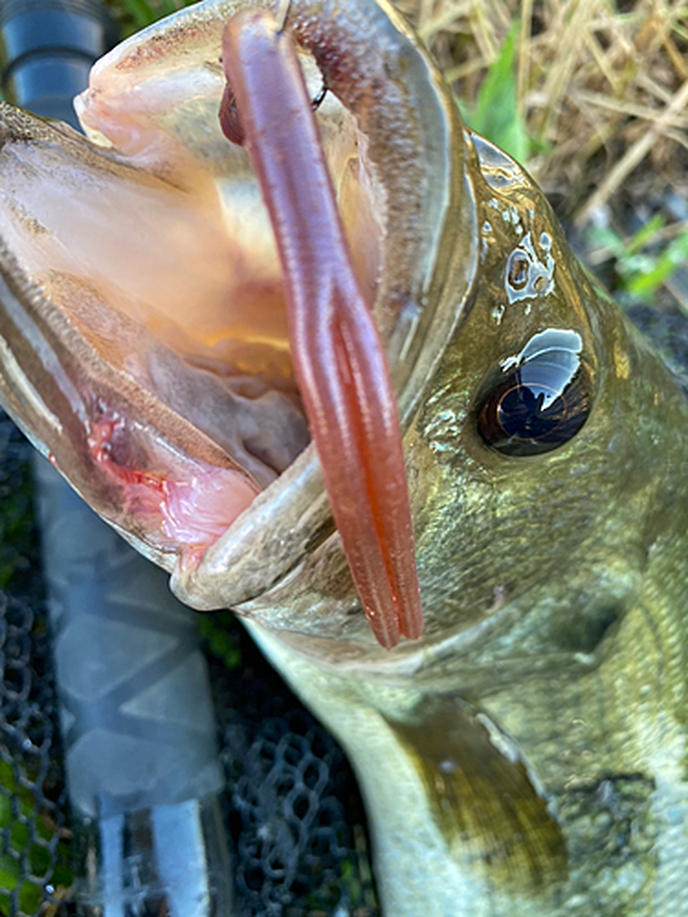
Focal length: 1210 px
Please determine how far apart the surface at (287, 441) and the surface at (32, 375) are. distance from the surface at (287, 441) to the surface at (32, 375) is roughly 4.3 cm
What's the z-distance of the surface at (344, 301) from the camera? From the lens, the surface at (344, 301) is about 13.9 cm away.
From the camera's point of view, which is nearer: the pink worm lure or the surface at (536, 477)? Comparing the pink worm lure and the surface at (536, 477), the smaller distance from the camera belongs to the pink worm lure.
Is the surface at (287, 441) in excess of 35 cm from the lens? Yes or no? no
